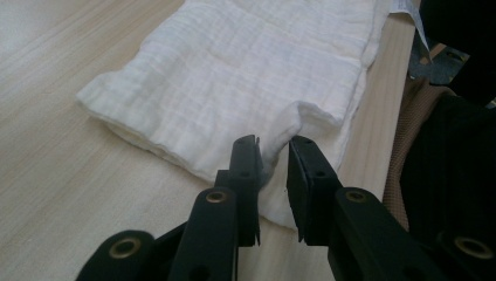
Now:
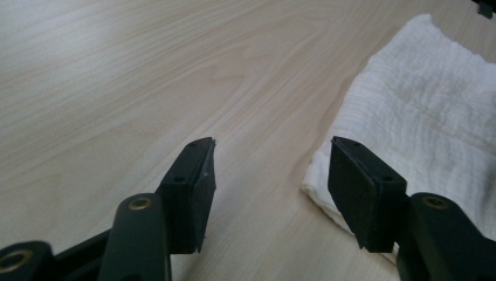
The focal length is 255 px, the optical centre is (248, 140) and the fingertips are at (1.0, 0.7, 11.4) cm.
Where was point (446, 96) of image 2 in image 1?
[299, 4]
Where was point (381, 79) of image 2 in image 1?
out of view
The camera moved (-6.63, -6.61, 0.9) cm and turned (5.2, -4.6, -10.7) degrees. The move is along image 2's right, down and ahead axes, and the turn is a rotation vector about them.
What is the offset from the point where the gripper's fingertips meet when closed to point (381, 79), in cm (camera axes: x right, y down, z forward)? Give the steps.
Match in image 1: out of view, so can't triangulate
Depth by eye ≈ 22.2 cm
Right of the camera ≈ 11.8 cm
Down from the camera ≈ -5.4 cm
Offset = (right, down, depth) - fingertips = (11.8, -5.4, 22.2) - (1.0, 0.7, 11.4) = (10.8, -6.1, 10.8) cm
Would closing now pinch that exact spot? no
